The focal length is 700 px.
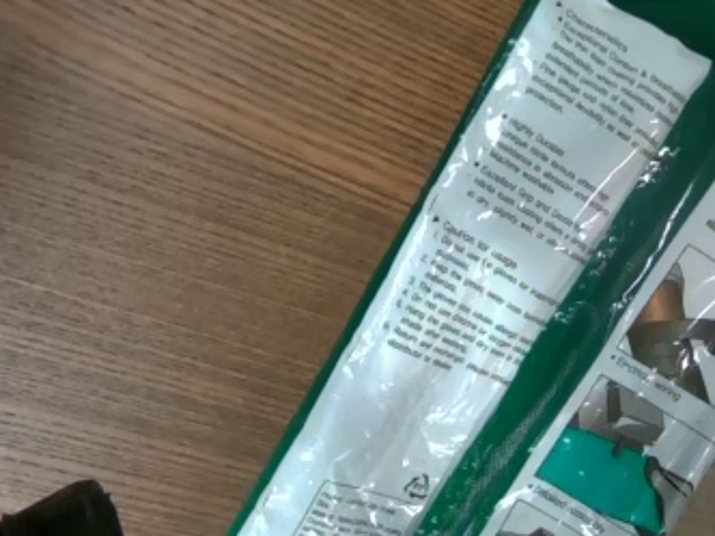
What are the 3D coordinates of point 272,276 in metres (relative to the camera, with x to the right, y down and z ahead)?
(-0.023, 0.002, 0.209)

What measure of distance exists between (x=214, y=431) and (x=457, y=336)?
0.078 meters

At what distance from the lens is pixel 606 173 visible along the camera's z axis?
0.621 ft

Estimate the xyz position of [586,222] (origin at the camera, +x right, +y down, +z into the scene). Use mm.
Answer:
(65, -13, 192)

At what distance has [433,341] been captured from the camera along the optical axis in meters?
0.198

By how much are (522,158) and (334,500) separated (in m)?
0.112

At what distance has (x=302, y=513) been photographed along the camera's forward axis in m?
0.208

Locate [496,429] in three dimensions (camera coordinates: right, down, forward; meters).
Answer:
(0.042, 0.048, 0.206)

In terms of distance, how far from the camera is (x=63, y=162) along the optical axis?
203mm

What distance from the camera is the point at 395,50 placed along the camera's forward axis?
19.8cm

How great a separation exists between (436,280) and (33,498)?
0.435ft

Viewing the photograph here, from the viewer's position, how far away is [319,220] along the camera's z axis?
206 millimetres

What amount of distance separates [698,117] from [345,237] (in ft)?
0.354

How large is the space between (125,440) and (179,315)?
0.041m

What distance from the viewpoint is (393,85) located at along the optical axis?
200mm

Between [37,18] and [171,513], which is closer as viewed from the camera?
[37,18]

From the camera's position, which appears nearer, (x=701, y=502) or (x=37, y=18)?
(x=37, y=18)

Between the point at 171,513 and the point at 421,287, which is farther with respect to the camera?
the point at 171,513

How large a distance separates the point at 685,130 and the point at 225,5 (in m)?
0.132

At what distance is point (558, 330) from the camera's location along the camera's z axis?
0.199 m

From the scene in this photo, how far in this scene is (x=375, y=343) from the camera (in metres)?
0.199
